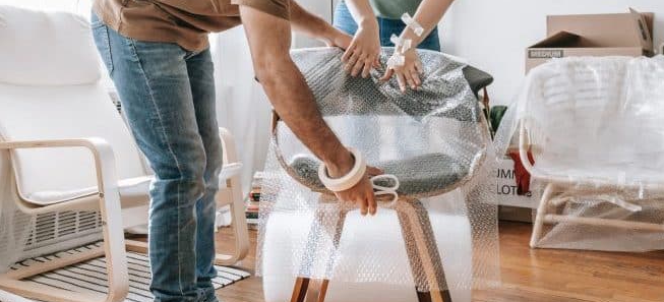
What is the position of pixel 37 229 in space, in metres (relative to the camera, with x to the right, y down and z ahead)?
(-0.97, 0.26, 2.31)

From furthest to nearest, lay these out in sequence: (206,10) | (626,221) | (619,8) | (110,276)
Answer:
(619,8)
(626,221)
(110,276)
(206,10)

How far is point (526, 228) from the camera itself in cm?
289

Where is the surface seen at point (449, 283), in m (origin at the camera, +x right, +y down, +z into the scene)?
(0.24, 0.27, 1.48)

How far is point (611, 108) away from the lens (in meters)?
2.63

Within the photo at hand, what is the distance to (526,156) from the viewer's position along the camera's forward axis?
253 cm

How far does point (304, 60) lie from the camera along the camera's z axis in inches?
54.8

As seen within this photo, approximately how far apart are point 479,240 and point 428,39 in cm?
69

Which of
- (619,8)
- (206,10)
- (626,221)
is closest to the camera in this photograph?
(206,10)

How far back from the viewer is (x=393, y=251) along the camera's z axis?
1.35 metres

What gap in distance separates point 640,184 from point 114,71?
5.84 ft

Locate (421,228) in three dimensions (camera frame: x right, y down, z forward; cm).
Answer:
(16, 13, 125)

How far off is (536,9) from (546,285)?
1640 mm

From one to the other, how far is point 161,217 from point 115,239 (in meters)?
0.44

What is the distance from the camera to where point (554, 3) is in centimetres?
326

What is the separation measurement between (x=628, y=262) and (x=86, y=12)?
2.04m

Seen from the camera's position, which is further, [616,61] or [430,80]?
[616,61]

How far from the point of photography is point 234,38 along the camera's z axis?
10.2ft

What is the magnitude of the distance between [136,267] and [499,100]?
6.30 feet

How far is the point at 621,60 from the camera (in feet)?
8.57

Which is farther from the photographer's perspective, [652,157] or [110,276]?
[652,157]

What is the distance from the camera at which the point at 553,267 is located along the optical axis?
2.26 meters

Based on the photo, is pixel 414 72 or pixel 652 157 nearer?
pixel 414 72
